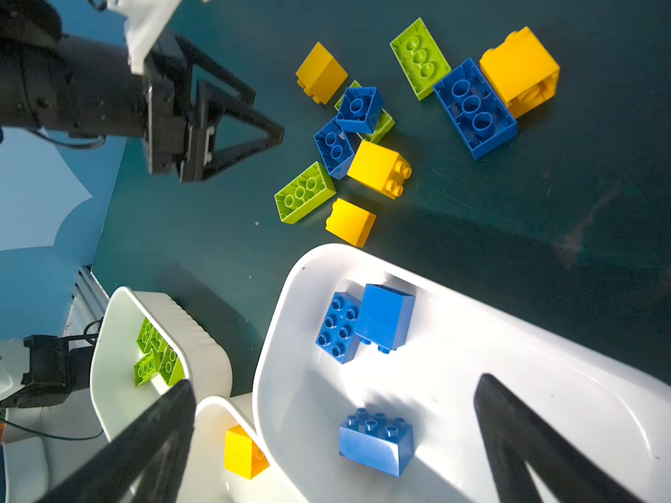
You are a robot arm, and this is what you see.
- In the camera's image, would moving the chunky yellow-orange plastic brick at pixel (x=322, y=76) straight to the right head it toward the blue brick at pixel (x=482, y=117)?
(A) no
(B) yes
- B
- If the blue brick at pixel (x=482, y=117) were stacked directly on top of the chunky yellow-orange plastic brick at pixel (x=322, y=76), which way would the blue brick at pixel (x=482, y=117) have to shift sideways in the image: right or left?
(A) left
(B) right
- A
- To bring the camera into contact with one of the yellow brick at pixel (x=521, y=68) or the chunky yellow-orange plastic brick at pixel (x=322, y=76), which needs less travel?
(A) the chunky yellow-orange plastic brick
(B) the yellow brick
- B
